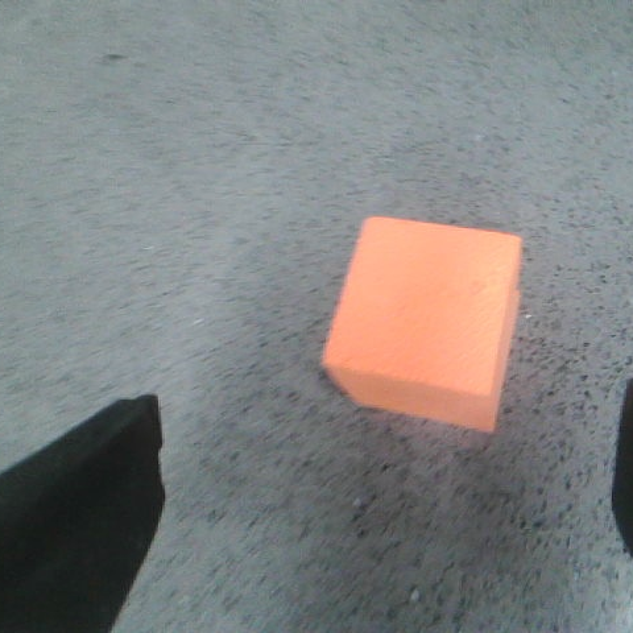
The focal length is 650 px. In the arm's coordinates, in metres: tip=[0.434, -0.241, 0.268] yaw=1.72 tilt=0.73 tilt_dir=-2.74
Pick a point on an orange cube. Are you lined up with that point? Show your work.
Orange cube: pixel (423, 323)
Spot straight below the gripper: (453, 505)
Offset right in the image ≈ -0.005 m
Offset up in the image ≈ 0.056 m
Image right, in the arm's axes = (cos(yaw), sin(yaw)) = (cos(1.72), sin(1.72)) = (-0.149, 0.989)
Image up, in the arm's axes = (-sin(yaw), cos(yaw)) = (-0.989, -0.149)
Move = offset right × image right + offset up × image up = -0.005 × (-0.149, 0.989) + 0.056 × (-0.989, -0.149) = (-0.055, -0.013) m
New position = tip + move = (0.434, -0.241) + (-0.055, -0.013) = (0.379, -0.254) m
Distance to move = √((-0.055)² + (-0.013)²) = 0.057 m
Lined up (within 0.02 m)? 0.057 ≥ 0.02, so no
